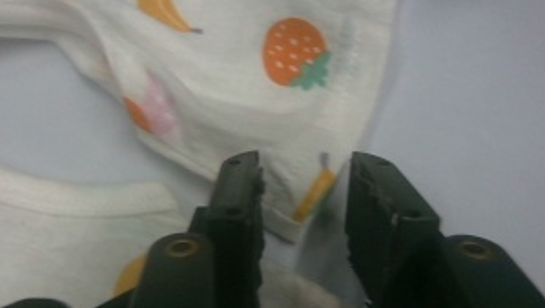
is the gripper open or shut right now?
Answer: It's open, with a gap between the two fingers.
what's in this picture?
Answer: A black two-fingered gripper is reaching over white fabric with a colourful fruit print, lying on a pale surface.
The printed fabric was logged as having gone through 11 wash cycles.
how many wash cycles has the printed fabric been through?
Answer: It's been through 11 wash cycles.
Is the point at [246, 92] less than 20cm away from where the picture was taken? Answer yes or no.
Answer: yes
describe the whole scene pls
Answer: A wrist camera looks past two black gripper fingers at white cloth printed with fruit, including a strawberry. More off-white fabric sits at the lower left, and the surface underneath is plain and pale.
